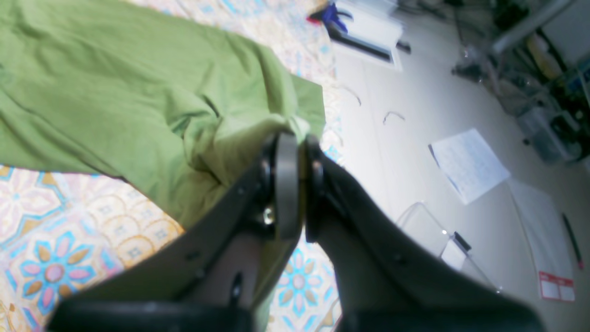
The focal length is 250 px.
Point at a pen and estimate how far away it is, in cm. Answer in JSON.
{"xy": [570, 232], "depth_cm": 58.3}
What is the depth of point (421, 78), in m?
0.64
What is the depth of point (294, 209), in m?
0.10
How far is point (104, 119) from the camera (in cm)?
30.7
